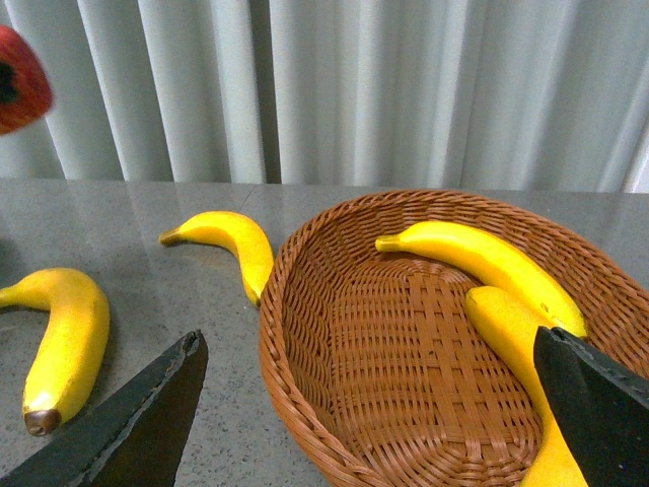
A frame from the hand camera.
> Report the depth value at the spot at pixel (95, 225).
approximately 50.6 cm
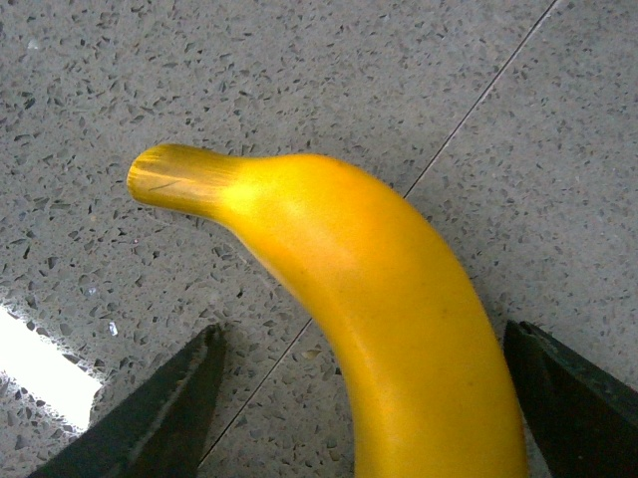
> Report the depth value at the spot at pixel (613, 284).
approximately 14.0 cm
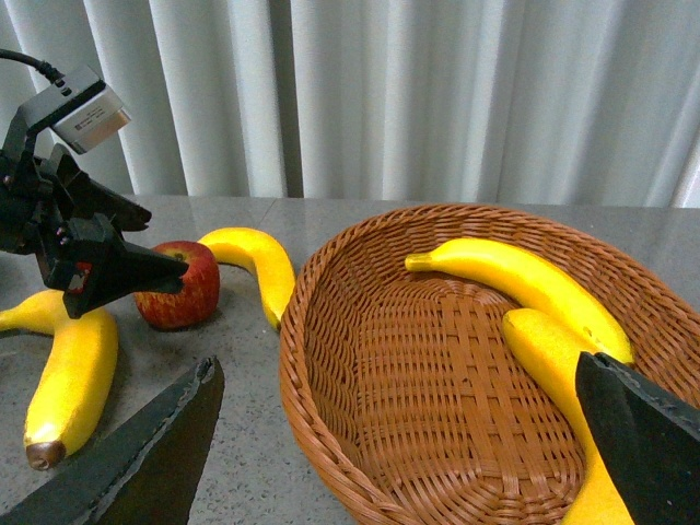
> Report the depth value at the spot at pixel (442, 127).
approximately 60.2 cm
